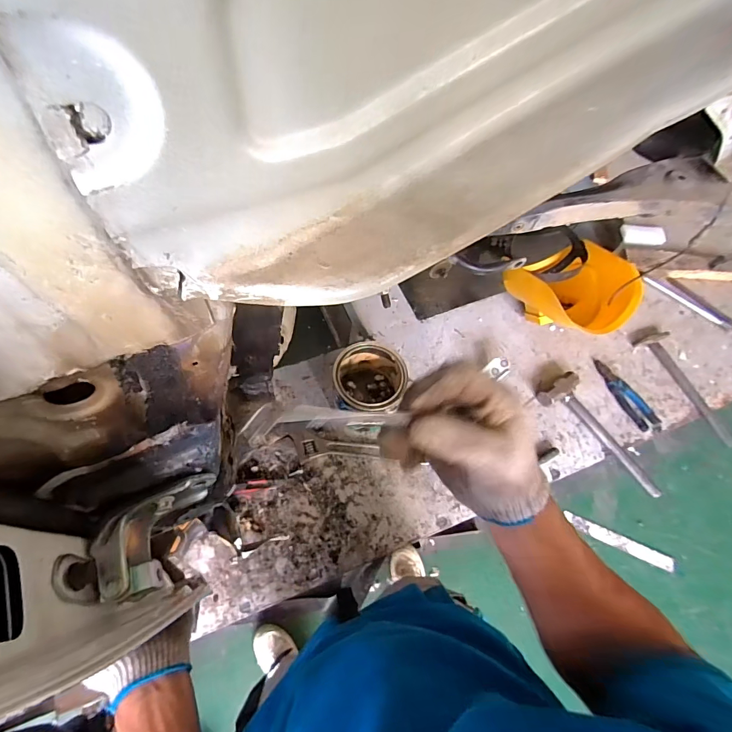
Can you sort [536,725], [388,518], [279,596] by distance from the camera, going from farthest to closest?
[388,518]
[279,596]
[536,725]

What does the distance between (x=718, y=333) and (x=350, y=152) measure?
1495 millimetres

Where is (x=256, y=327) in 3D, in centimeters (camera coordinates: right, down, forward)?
(-9.3, -3.1, 32.7)

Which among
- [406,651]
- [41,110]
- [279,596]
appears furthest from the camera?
[279,596]

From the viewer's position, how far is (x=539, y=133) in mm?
134

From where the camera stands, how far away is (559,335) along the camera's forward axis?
1143mm

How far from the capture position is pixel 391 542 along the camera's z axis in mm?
855

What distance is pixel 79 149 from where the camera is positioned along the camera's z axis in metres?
0.082

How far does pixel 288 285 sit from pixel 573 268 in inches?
46.82

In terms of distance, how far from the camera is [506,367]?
3.394 feet

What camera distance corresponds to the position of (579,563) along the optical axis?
333 millimetres

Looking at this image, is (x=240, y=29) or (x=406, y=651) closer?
(x=240, y=29)

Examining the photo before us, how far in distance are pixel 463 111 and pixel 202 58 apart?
0.078 m

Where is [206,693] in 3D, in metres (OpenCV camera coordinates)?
(-0.461, 0.942, 1.089)

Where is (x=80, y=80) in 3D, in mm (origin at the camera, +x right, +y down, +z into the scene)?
(-56, -56, 75)

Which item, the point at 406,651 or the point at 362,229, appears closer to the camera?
the point at 362,229

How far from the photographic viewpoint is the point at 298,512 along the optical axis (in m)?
0.861

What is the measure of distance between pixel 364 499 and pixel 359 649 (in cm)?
50.9

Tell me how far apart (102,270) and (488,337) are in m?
1.093

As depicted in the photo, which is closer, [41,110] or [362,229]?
[41,110]

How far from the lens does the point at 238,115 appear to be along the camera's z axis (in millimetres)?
93

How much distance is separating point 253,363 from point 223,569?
0.626 m

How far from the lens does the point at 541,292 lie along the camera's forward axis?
1014mm
